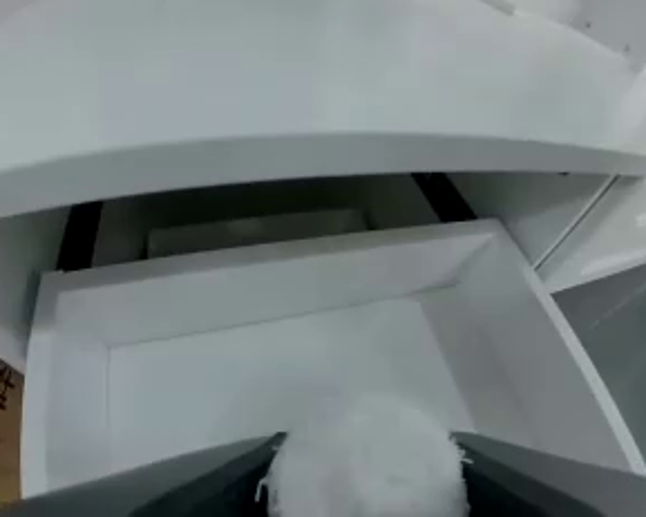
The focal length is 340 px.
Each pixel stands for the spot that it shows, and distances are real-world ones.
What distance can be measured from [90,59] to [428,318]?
28.6 centimetres

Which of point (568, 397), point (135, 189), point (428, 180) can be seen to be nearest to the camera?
point (135, 189)

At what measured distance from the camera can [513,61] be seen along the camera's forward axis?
0.583 feet

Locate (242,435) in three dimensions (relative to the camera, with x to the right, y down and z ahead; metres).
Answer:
(-0.057, 0.120, 0.212)

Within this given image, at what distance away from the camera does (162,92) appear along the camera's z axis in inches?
3.71

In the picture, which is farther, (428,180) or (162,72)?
(428,180)

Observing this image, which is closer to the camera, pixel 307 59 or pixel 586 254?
pixel 307 59

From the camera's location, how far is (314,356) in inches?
9.95

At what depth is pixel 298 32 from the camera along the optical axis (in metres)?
0.14

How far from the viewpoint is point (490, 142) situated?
0.11m

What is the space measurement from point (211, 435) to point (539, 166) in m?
0.25

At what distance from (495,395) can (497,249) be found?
12.4cm

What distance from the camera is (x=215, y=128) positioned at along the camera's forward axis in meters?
0.08

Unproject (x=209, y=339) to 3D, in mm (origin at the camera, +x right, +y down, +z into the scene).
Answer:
(-88, 61, 249)

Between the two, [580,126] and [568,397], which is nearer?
[580,126]

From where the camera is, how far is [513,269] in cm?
24.6

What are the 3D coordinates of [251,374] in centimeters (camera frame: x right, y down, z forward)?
(-5.4, 8.5, 23.8)

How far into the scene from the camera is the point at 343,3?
0.20 m

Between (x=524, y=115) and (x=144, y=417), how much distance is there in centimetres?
28.4

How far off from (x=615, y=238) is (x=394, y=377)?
0.23 metres

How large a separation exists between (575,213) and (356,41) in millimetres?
193

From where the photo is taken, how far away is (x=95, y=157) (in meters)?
0.08

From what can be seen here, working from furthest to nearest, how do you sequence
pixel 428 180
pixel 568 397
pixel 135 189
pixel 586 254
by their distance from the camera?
1. pixel 428 180
2. pixel 586 254
3. pixel 568 397
4. pixel 135 189
